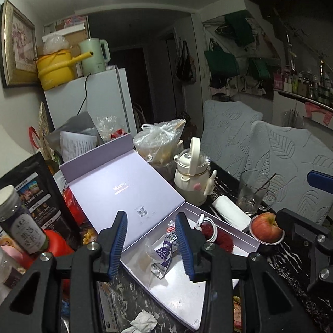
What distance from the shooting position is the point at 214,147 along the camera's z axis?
3.082ft

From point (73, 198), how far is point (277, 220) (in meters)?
0.439

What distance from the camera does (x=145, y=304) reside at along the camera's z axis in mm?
232

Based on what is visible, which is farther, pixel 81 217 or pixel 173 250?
pixel 81 217

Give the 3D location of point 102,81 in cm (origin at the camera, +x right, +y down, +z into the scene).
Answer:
(-36.1, -50.6, 78.9)

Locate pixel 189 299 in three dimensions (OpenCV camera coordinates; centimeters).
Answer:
(5.4, 26.0, 23.7)

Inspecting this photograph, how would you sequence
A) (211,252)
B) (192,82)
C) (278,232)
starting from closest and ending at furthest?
1. (211,252)
2. (278,232)
3. (192,82)

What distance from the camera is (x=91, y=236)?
32.8cm

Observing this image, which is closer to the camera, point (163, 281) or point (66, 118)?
point (163, 281)

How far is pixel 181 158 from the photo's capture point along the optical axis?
0.415 meters

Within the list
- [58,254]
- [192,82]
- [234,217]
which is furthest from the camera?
[192,82]

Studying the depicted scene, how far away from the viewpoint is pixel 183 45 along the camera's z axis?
180.8cm

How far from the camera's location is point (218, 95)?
1780mm

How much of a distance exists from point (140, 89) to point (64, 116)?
3.082 metres

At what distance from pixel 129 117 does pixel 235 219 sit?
859 mm

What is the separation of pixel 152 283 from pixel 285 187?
532 millimetres

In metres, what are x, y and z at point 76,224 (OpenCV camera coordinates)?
(-0.227, 0.146, 0.342)

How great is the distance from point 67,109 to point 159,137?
0.662 m

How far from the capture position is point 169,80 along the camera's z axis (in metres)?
2.880

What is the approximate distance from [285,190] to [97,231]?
61.1 cm

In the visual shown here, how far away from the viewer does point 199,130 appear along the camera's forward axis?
2325 millimetres

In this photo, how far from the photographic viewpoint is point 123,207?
1.166 feet
